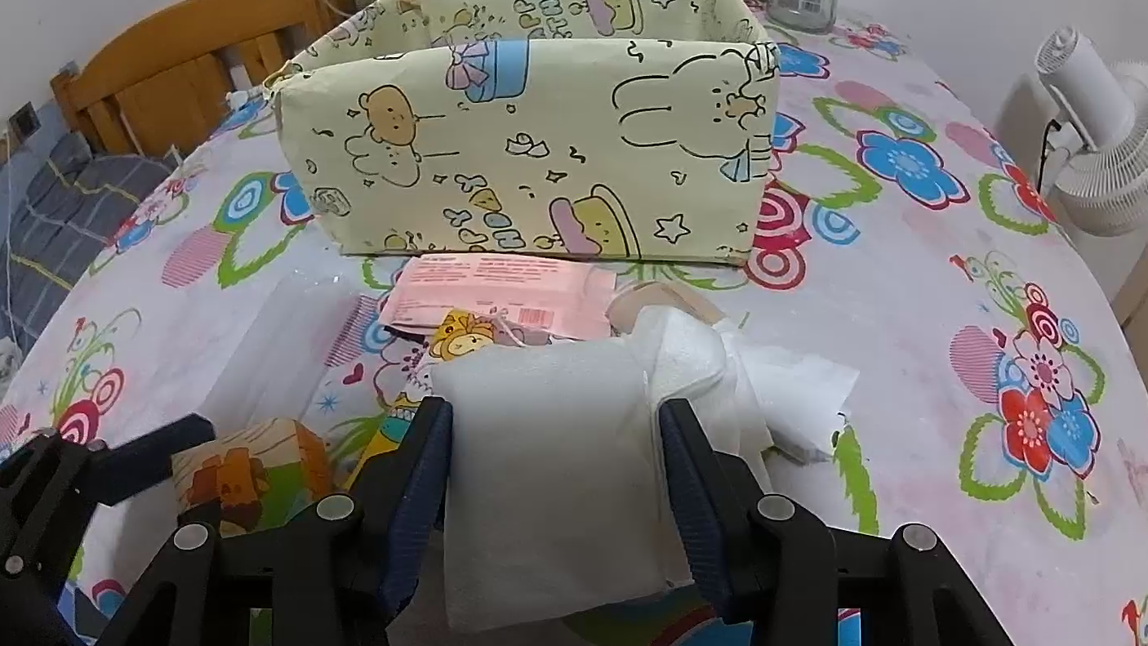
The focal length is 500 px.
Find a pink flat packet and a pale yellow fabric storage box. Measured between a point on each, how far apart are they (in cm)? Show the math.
Pink flat packet: pixel (494, 292), depth ≈ 19.8 cm
Pale yellow fabric storage box: pixel (527, 158), depth ≈ 17.8 cm
Offset in the image plane ≈ 5.1 cm
Depth offset = 19.8 − 17.8 = 2.0 cm
Total distance = √(offset in the image plane² + depth offset²) = √(5.1² + 2.0²) = 5.5 cm
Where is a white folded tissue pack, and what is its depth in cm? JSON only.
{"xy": [559, 476], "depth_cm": 10.8}
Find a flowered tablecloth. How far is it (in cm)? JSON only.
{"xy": [927, 378], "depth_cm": 15.5}
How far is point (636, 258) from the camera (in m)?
0.211
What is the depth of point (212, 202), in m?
0.303
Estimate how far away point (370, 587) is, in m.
0.063
